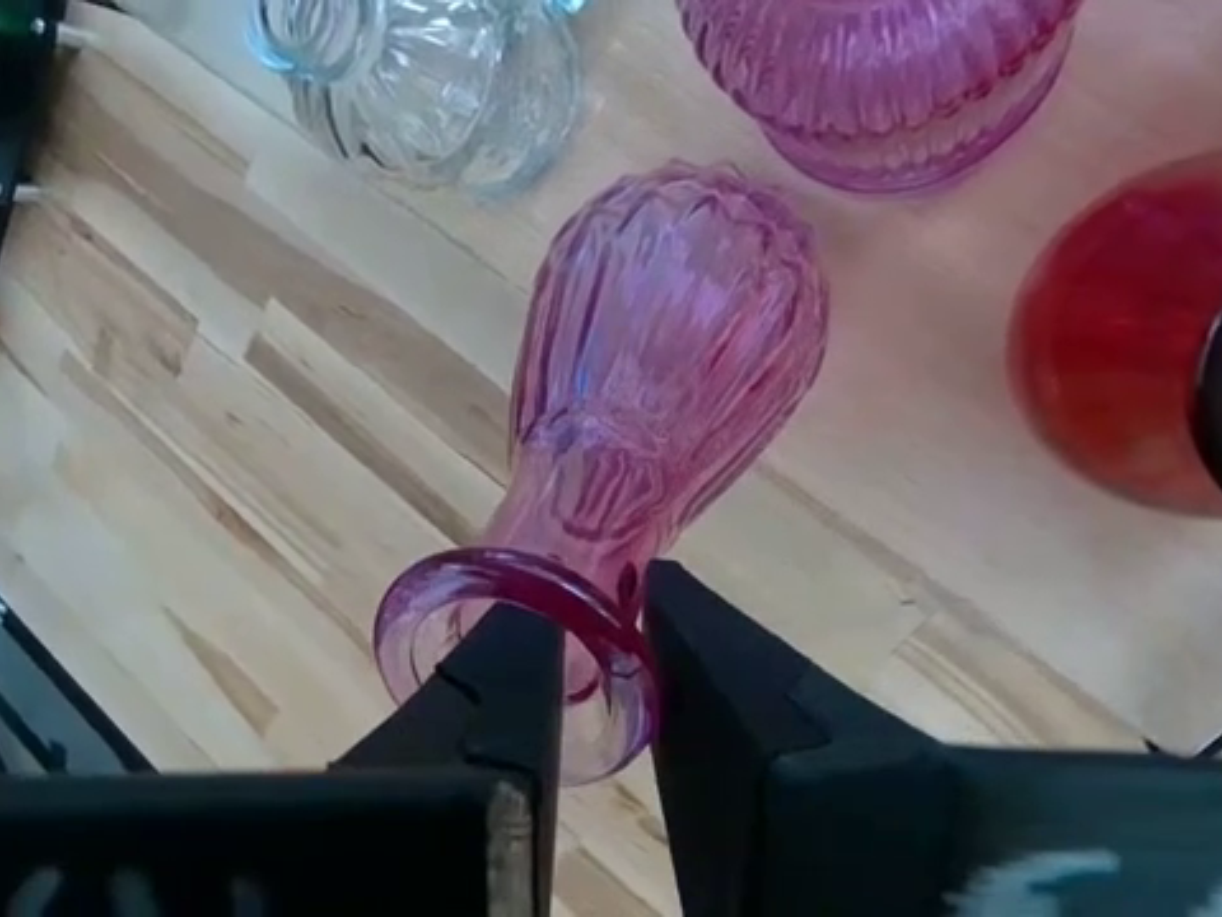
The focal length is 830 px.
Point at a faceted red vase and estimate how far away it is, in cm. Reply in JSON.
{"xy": [1164, 332], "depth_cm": 13.5}
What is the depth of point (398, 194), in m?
0.257
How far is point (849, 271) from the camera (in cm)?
20.4
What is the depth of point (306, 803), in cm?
3.5
